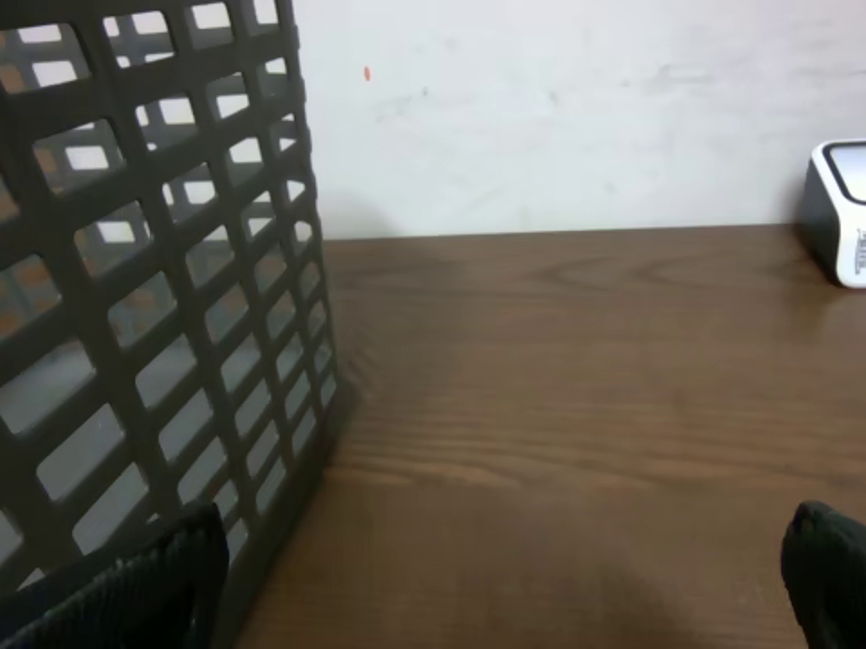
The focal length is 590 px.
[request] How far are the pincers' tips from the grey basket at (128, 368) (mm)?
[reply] 124 millimeters
